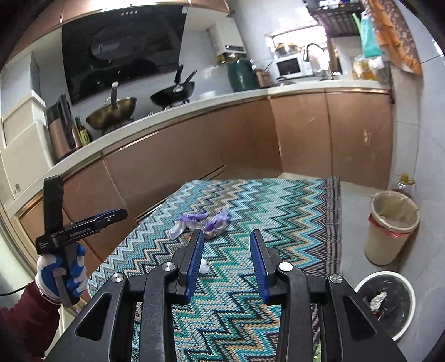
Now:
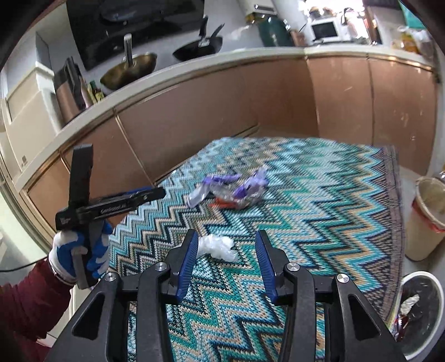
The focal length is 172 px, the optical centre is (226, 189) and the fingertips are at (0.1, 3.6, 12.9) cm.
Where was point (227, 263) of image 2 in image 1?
[203, 276]
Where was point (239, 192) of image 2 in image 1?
[209, 226]
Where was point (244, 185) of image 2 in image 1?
[212, 221]
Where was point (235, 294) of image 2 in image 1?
[211, 295]
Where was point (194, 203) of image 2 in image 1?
[174, 236]
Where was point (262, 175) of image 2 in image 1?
[225, 212]
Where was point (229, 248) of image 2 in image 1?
[204, 265]
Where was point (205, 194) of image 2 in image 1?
[182, 229]
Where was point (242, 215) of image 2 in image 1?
[211, 243]
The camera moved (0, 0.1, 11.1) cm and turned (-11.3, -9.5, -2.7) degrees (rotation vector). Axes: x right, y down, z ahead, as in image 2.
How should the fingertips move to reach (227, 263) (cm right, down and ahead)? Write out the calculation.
In image 1: (203, 276)
Lens distortion: too large to triangulate
Estimated depth ≈ 23.1 cm
Right of the camera ≈ 0.2 cm
Down from the camera ≈ 10.6 cm
Offset = (right, down, depth) - fingertips = (0.2, 10.6, 23.1) - (0.1, 3.6, 12.9) = (0.1, 7.0, 10.2) cm
Is that point where the fingertips would close? no
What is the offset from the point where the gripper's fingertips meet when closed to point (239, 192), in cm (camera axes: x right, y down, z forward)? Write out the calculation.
In image 1: (209, 226)
Lens distortion: small
Corrected for the turn = (209, 226) rotated by (11.3, 9.5, 2.7) degrees = (237, 191)
Shift in x = 237 - 239 = -2 px, too small to triangulate
Estimated depth ≈ 31.7 cm
Right of the camera = (x - centre x) × depth / focal length = (239 - 226) × 31.7 / 172 = 2.4 cm
Down from the camera = (y - centre y) × depth / focal length = (192 - 189) × 31.7 / 172 = 0.6 cm
Offset = (right, down, depth) - fingertips = (2.4, 0.6, 31.7) - (0.1, 3.6, 12.9) = (2.3, -3.0, 18.8) cm
Is that point where the fingertips would close? no
